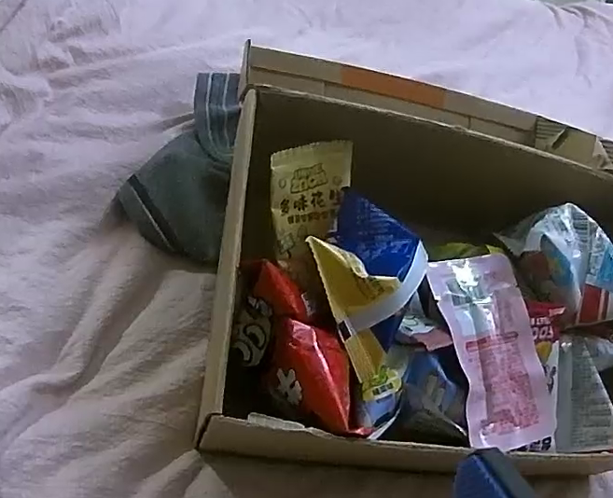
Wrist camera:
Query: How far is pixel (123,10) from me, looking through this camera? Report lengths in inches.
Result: 22.8 inches
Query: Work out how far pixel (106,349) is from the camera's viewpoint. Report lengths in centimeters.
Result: 33.0 centimeters
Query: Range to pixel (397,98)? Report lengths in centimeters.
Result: 50.2 centimeters
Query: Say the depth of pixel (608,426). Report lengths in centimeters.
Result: 31.5 centimeters
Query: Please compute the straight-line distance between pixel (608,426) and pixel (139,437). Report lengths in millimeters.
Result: 284 millimeters
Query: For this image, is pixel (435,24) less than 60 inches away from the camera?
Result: Yes
